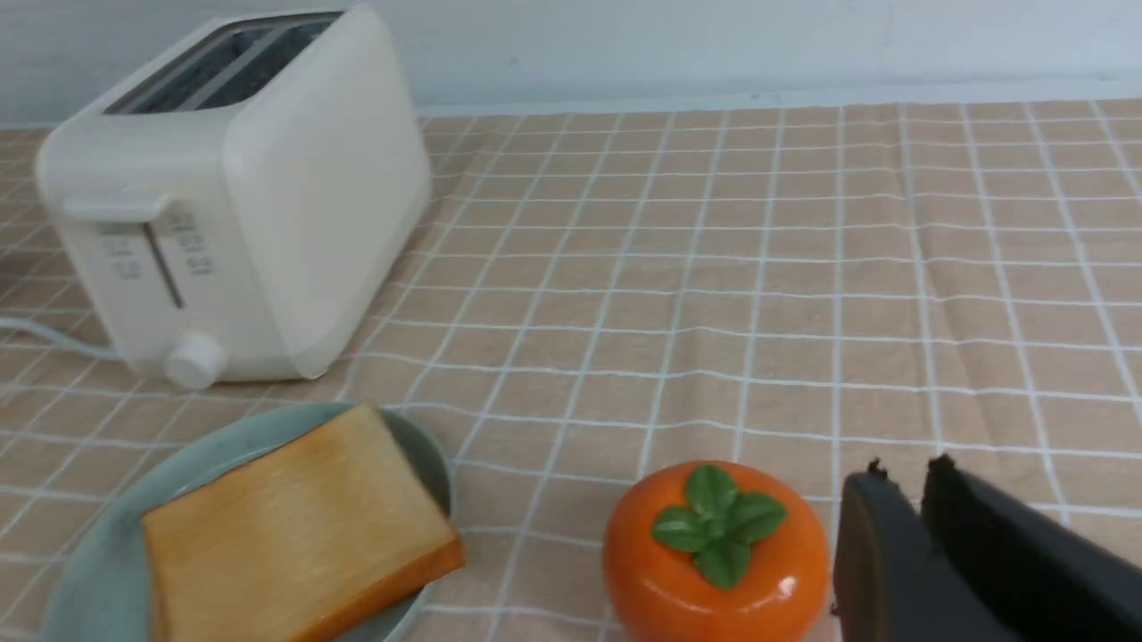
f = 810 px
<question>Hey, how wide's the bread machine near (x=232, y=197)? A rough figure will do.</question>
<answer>Best guess: 24 centimeters.</answer>
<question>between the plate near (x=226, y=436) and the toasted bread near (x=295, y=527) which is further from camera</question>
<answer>The plate is more distant.</answer>
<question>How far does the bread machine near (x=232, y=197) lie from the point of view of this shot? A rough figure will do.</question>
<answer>I'd say 40 centimeters.</answer>
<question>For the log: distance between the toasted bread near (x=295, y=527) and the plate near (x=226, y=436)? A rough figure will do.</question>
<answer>Roughly 11 centimeters in a straight line.</answer>
